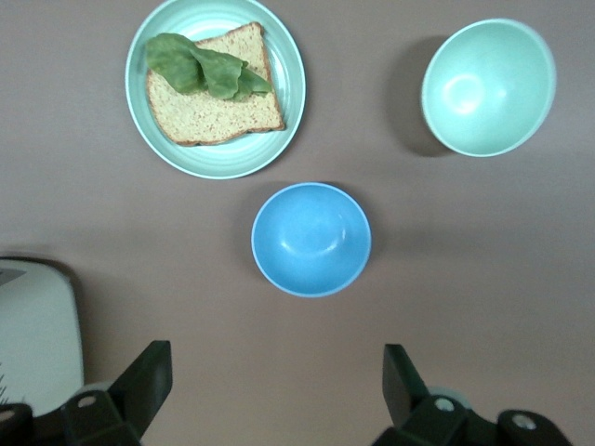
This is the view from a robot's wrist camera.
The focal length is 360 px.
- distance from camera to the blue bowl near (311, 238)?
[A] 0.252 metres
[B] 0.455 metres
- [B] 0.455 metres
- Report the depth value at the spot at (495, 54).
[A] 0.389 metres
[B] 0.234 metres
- [A] 0.389 metres
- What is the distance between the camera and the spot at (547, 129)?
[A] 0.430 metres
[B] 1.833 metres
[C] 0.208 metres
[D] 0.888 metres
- [A] 0.430 metres
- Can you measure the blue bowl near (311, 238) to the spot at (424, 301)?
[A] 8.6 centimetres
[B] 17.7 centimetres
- [B] 17.7 centimetres
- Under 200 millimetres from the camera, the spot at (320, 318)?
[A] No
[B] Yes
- [A] No
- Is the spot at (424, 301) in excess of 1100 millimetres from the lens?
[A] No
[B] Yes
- [A] No
